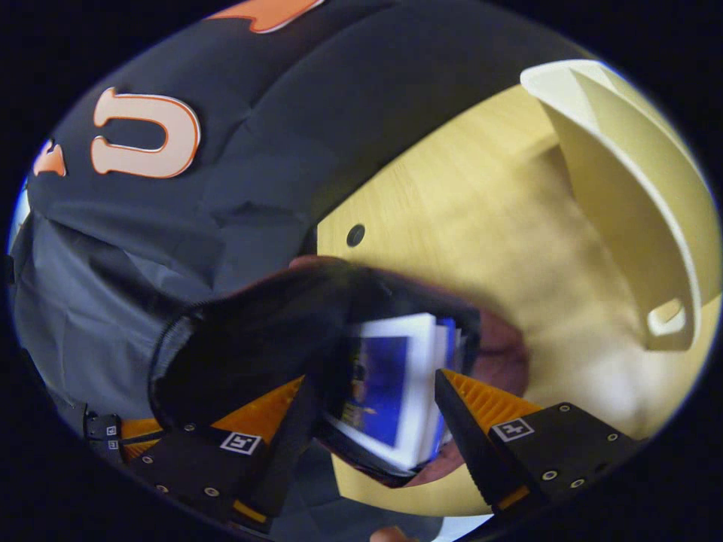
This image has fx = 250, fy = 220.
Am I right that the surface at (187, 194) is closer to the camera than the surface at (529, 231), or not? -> No
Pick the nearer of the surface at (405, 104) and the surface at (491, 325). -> The surface at (491, 325) sits closer.
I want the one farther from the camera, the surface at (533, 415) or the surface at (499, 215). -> the surface at (499, 215)
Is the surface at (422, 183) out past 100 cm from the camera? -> No
